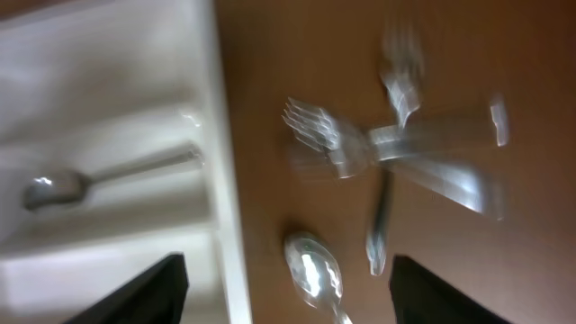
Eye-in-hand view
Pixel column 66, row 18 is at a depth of 26.3cm.
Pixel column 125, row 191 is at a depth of 29.8cm.
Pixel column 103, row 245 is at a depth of 28.5cm.
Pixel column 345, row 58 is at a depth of 27.1cm.
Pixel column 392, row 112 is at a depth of 26.3cm.
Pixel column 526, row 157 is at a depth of 24.4cm.
